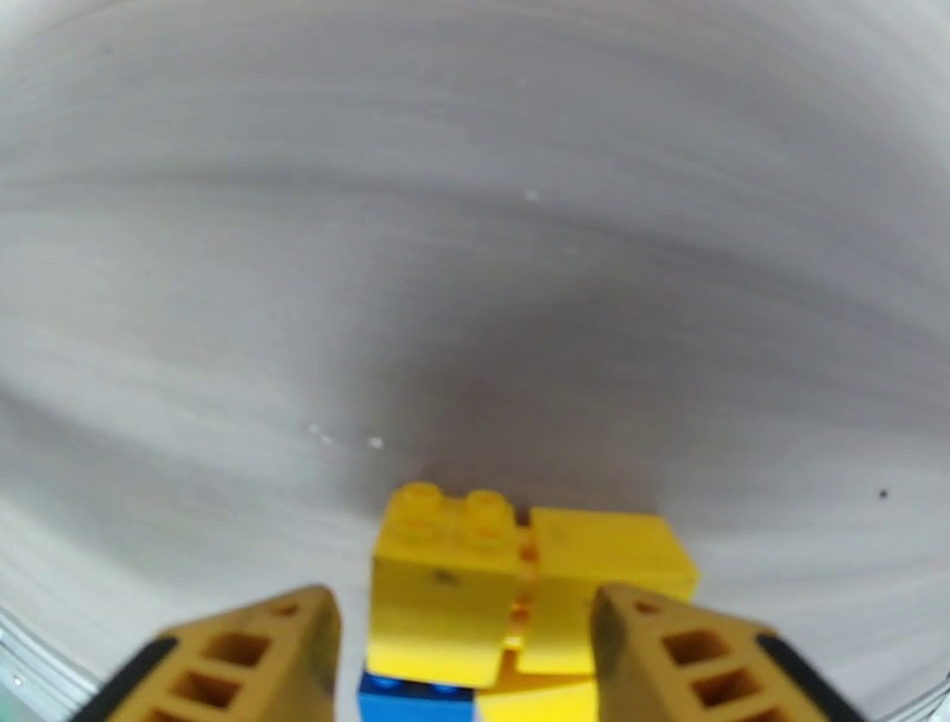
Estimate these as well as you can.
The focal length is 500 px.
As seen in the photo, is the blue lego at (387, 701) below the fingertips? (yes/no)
Yes

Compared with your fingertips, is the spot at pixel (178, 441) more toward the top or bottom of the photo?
Top

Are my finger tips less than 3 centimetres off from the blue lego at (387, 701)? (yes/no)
No

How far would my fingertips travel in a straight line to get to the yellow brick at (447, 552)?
About 15 millimetres

